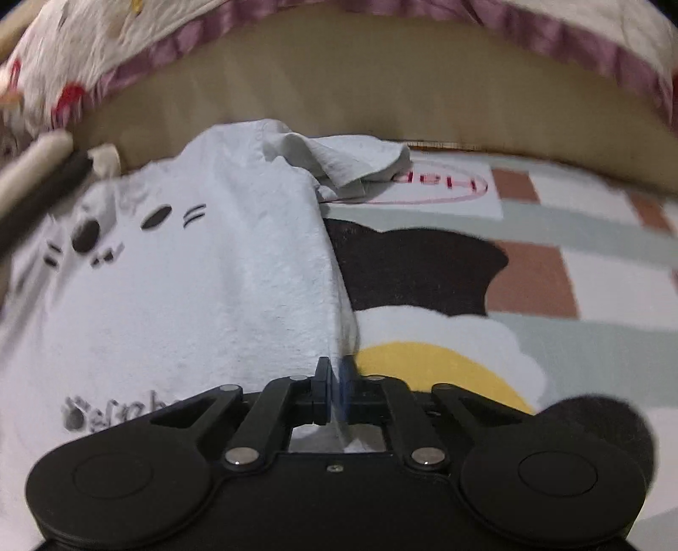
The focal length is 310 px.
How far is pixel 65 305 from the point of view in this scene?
25.0 centimetres

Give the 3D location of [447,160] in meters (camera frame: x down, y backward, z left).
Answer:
(-0.142, -0.307, -0.122)

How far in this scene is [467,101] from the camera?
0.291 meters

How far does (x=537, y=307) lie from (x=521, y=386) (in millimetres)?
58

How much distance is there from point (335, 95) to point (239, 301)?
0.953 feet

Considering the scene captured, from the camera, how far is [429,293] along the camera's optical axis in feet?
0.624

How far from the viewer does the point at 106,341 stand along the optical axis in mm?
204

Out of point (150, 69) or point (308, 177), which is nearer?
point (308, 177)

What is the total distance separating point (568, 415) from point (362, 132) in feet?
1.215

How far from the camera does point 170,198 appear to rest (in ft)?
1.126

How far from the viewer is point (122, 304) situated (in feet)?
0.757

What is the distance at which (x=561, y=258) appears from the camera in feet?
0.630

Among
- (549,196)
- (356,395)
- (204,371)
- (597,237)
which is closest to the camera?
(356,395)

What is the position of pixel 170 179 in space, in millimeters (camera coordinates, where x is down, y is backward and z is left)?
(-159, -385, 233)

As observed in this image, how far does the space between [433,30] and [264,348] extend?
1.148ft

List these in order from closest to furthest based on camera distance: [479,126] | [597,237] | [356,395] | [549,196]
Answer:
[356,395] → [597,237] → [549,196] → [479,126]

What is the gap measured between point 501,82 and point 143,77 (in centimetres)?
51.5

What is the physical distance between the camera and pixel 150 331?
0.204 metres

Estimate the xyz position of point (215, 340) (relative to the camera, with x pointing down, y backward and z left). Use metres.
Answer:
(0.030, -0.181, 0.073)

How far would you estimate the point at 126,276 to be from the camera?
25.6cm

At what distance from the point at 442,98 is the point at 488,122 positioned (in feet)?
0.204

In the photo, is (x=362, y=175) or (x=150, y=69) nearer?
(x=362, y=175)

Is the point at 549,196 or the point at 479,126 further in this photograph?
the point at 479,126
